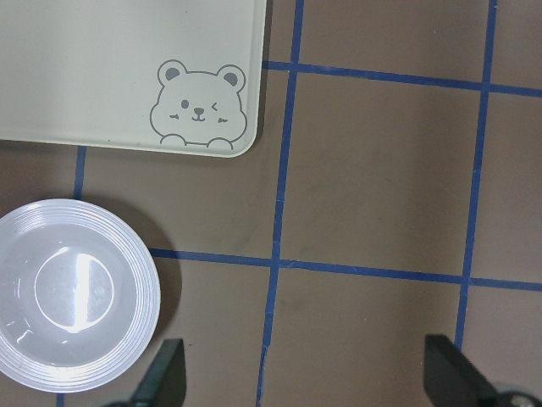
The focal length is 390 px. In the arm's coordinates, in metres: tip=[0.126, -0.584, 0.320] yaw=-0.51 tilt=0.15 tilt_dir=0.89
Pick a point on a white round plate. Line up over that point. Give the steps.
White round plate: at (80, 287)
Spot straight below the gripper: (277, 259)
Gap right in the image: about -0.240 m
Gap up in the image: about -0.028 m
Image right, in the arm's axes = (cos(yaw), sin(yaw)) = (cos(-0.51), sin(-0.51)) = (0.873, -0.488)
Image up, in the arm's axes = (-sin(yaw), cos(yaw)) = (0.488, 0.873)
Move = gap right * image right + gap up * image up = -0.240 * (0.873, -0.488) + (-0.028) * (0.488, 0.873) = (-0.223, 0.093) m
Goal = tip + move = (0.126, -0.584) + (-0.223, 0.093) = (-0.097, -0.491) m
Distance to move = sqrt((-0.223)^2 + 0.093^2) = 0.242 m
Lined up before the move (within 0.02 m)? 0.242 >= 0.02, so no
